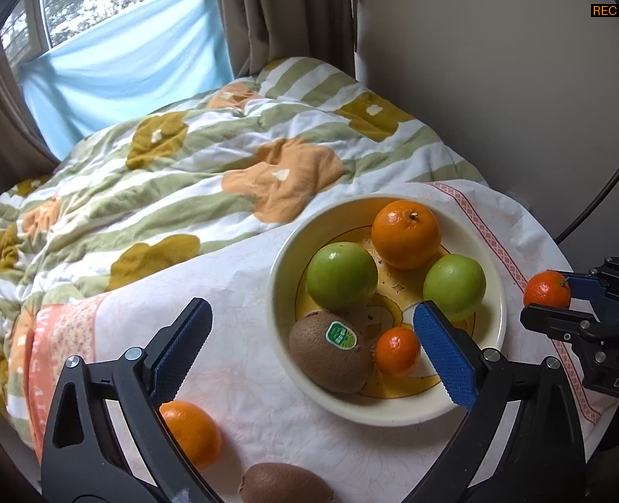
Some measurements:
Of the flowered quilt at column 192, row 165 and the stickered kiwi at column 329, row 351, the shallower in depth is the stickered kiwi.
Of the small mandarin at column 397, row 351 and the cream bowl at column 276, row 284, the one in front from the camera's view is the small mandarin.
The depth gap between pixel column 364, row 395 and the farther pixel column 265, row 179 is 0.381 metres.
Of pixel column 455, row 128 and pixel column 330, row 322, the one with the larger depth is pixel column 455, row 128.
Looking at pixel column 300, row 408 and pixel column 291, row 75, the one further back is pixel column 291, row 75.
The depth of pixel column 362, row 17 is 0.744 metres.
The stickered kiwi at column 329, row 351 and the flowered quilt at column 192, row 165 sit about 0.609 metres from each other.
